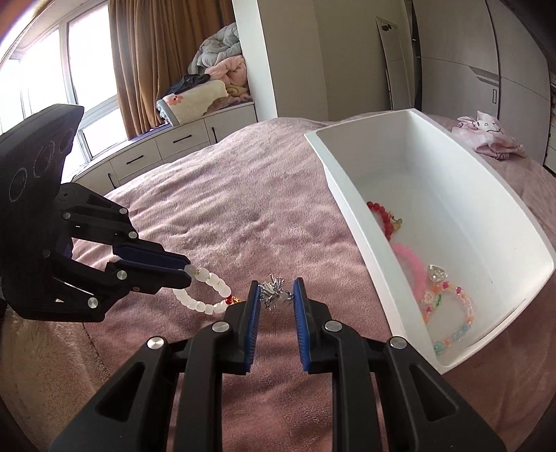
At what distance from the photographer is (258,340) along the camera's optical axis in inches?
7.37

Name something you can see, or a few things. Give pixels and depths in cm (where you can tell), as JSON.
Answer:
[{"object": "red bracelet", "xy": [385, 215]}, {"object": "small silver spiky ornament", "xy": [275, 295], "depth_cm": 11.9}, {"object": "white bead bracelet", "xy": [209, 292]}, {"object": "pink bracelet", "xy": [412, 264]}, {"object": "white bin", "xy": [351, 215]}, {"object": "multicoloured bead bracelet", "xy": [452, 313]}]

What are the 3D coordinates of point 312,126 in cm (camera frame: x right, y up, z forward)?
(8.5, 25.6, 47.7)

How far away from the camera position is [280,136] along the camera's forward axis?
456 mm

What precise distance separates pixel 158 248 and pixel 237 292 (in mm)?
111

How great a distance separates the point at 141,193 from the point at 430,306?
0.567 metres

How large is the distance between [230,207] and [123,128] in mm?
1905

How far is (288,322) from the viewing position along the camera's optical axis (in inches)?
7.71

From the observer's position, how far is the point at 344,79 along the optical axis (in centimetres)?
127.3

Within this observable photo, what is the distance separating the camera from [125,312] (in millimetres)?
214

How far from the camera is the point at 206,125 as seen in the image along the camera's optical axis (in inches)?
49.54

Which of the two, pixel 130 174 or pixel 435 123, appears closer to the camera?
pixel 435 123

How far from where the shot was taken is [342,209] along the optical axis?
0.269 m

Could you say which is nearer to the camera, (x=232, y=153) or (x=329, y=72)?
(x=232, y=153)

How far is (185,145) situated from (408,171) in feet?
4.495

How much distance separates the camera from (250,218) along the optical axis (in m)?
0.324

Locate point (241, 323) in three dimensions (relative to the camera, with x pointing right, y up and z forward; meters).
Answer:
(-0.015, -0.039, 0.083)

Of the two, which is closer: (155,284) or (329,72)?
(155,284)
